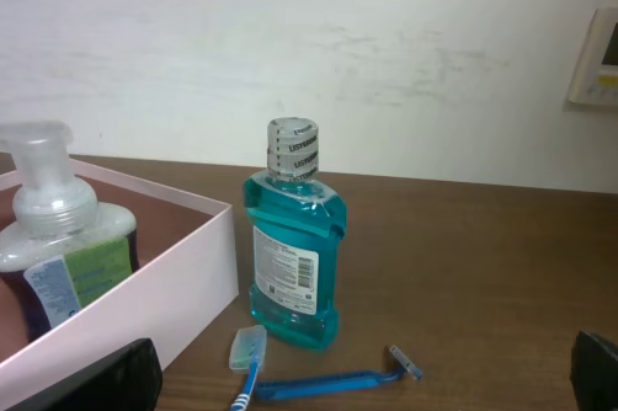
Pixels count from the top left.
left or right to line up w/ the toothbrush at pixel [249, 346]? I'd say left.
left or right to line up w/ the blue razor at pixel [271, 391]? I'd say left.
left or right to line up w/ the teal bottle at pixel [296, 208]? I'd say left.
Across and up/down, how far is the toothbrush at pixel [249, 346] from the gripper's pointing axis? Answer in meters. Move 0.078 meters left and 0.145 meters down.
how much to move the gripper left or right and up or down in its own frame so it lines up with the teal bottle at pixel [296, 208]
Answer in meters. Go 0.036 meters left and 0.031 meters down.
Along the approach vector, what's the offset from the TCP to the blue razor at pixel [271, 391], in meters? 0.123 meters forward.
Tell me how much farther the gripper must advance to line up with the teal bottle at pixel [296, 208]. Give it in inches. 6.3 inches along the approach axis.
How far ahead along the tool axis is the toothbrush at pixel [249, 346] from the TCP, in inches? 6.3 inches more.
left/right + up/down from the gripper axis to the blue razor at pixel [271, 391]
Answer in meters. It's 0.055 meters left and 0.151 meters down in the gripper's frame.
